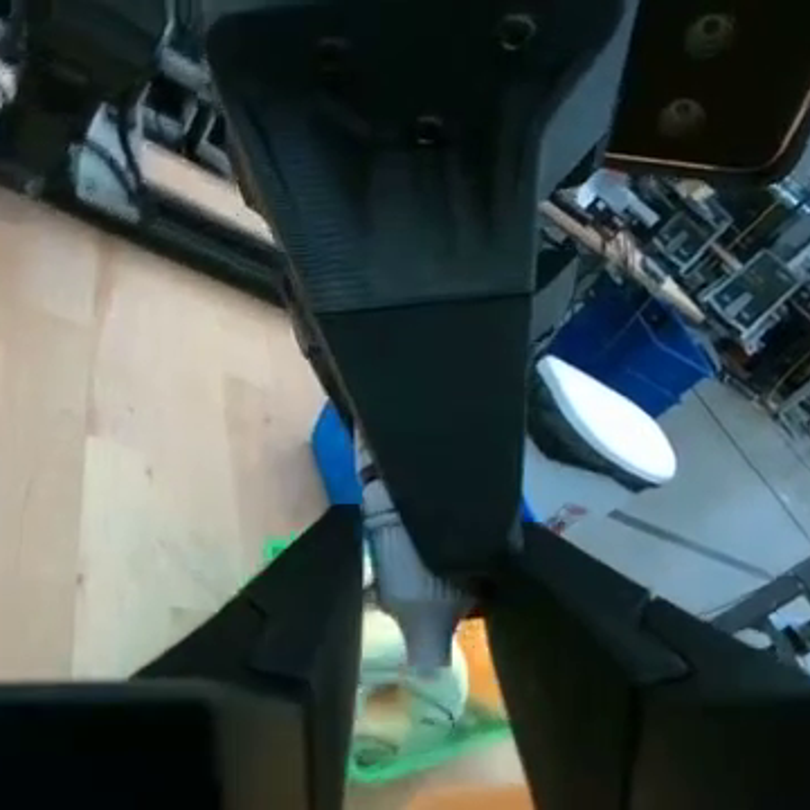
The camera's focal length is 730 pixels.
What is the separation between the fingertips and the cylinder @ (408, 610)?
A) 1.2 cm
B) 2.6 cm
A) 1.2 cm
